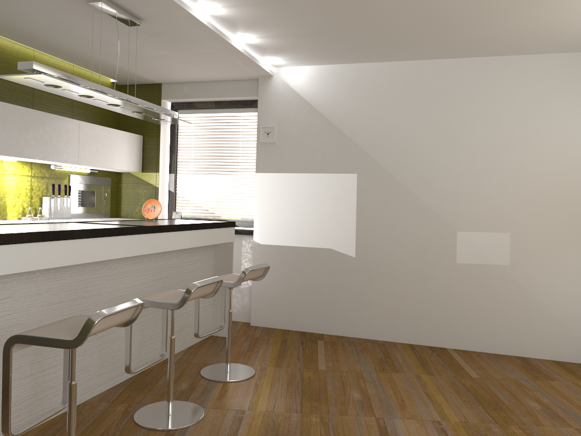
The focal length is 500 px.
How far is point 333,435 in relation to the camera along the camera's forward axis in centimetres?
289

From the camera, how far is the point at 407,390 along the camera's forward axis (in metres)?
3.66

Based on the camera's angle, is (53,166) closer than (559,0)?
No

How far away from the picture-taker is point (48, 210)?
4819mm

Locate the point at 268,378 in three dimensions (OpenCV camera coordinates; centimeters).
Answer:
(-17, 121, 380)

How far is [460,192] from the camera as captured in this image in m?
4.76

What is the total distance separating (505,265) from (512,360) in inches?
33.1

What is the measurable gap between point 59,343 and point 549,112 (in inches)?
171

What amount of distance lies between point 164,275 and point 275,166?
1.80m

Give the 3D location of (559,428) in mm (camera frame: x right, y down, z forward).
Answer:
(1652, 1296, 3095)

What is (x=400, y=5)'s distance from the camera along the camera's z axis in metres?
3.57

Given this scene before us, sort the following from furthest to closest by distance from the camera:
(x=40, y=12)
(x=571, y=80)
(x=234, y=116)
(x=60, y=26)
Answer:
1. (x=234, y=116)
2. (x=571, y=80)
3. (x=60, y=26)
4. (x=40, y=12)

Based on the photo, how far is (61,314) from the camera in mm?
3024

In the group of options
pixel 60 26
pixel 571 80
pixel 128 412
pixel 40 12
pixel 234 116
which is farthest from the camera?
pixel 234 116

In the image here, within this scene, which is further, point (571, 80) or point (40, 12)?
point (571, 80)

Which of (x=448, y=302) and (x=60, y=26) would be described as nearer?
(x=60, y=26)

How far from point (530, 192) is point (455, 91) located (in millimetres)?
1157

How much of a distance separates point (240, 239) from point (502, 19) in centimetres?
329

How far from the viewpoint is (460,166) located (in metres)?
4.75

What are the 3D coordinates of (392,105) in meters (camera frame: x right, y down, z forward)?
(1.00, -1.10, 4.94)

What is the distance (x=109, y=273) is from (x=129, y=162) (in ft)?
8.31

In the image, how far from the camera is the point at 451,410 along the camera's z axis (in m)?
3.32

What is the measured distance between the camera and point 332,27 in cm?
405
